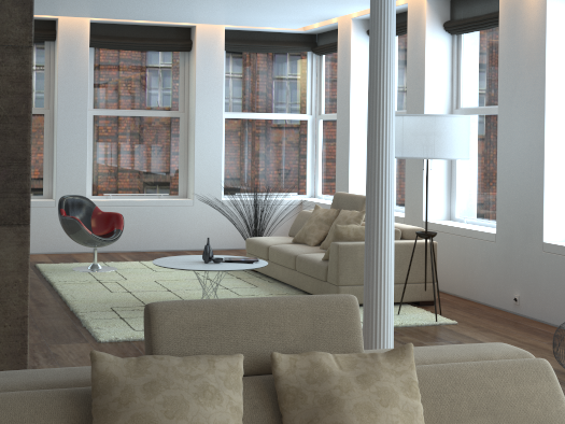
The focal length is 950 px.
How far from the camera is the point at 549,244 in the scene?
26.6 ft

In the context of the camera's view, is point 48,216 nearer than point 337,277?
No

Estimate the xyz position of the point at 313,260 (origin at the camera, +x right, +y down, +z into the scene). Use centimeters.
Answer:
(29, 45, 907)

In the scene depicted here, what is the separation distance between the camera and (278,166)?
1342 cm

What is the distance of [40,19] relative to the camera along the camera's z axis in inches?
474

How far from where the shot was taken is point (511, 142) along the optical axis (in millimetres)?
8560

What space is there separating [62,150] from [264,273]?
3.40 metres

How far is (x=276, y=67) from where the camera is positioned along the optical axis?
525 inches

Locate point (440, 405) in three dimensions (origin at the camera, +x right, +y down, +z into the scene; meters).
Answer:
(0.56, 0.68, 3.48)

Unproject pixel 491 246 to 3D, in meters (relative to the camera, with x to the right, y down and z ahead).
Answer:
(1.91, 0.31, 8.92)

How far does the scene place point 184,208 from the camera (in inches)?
498

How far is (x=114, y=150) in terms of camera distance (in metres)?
12.6

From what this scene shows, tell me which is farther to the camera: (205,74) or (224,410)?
(205,74)

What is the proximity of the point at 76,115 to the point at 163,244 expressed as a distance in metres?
2.04

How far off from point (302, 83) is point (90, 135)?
3.11 metres

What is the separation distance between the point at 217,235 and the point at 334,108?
2.35m

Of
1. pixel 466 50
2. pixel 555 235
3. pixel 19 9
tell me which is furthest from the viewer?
pixel 466 50

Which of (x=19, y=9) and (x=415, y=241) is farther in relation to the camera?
(x=415, y=241)

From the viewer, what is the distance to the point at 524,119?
330 inches

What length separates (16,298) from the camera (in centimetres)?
534

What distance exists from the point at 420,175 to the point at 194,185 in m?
3.66

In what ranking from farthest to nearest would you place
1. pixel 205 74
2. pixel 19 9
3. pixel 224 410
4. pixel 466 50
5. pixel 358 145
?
pixel 205 74
pixel 358 145
pixel 466 50
pixel 19 9
pixel 224 410

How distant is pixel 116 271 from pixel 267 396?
7.42m
